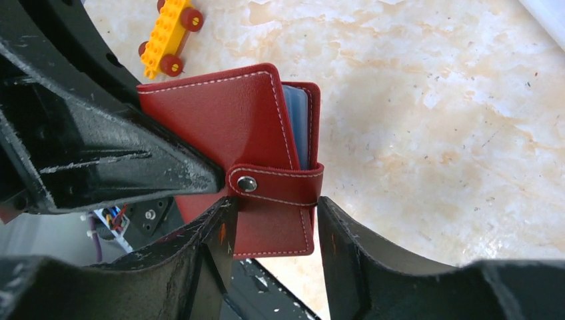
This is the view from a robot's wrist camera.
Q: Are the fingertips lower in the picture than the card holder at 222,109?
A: Yes.
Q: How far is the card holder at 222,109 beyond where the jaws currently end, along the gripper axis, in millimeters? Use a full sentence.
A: Depth-wise, along the approach, the card holder at 222,109 lies in front of the fingers by 16mm.
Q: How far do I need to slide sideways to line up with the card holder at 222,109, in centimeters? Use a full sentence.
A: Laterally, the card holder at 222,109 lies away from the gripper tips by 2.2cm to the left.
